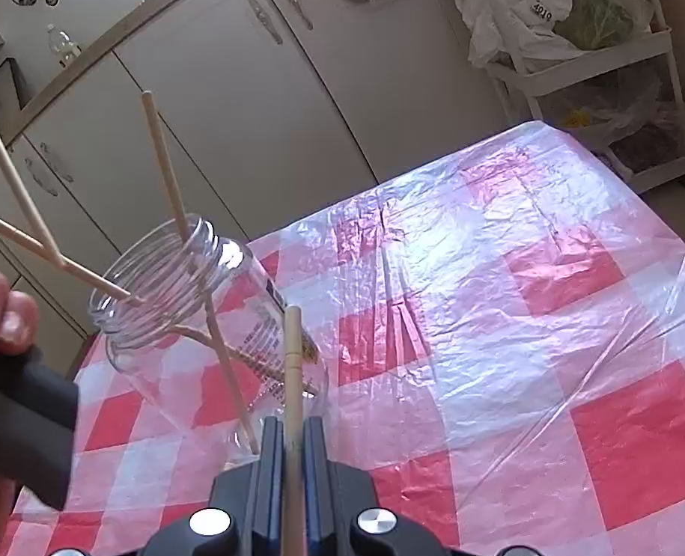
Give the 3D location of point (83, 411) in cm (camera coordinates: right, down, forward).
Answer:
(-23.0, 11.7, 35.2)

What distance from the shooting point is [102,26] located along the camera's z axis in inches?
50.18

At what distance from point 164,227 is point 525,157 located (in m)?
0.263

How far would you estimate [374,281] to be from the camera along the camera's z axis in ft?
0.998

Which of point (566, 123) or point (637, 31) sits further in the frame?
point (566, 123)

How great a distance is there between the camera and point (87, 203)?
1131mm

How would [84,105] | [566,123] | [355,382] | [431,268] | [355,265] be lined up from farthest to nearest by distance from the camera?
[84,105]
[566,123]
[355,265]
[431,268]
[355,382]

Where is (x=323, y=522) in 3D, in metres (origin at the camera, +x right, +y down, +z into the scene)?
(-0.003, 0.044, 0.075)

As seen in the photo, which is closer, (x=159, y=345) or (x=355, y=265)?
(x=159, y=345)

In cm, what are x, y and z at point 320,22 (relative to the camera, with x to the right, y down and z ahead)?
(-3.2, -53.4, 85.7)

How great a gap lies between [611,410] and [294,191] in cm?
102.1

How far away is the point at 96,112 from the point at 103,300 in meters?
1.025

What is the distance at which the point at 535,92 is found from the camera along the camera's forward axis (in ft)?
2.301

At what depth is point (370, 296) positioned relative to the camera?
29.5cm

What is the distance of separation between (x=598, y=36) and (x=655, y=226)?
62.9cm

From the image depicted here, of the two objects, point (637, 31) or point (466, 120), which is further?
point (466, 120)

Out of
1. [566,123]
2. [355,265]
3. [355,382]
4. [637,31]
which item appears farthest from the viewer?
[566,123]

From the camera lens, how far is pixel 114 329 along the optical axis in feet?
0.577

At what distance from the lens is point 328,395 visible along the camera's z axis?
24.4 centimetres

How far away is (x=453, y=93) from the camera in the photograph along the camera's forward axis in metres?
0.932

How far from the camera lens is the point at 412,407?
0.215 m

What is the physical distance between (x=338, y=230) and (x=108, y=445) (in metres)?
0.250

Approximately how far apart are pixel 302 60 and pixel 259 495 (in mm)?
981
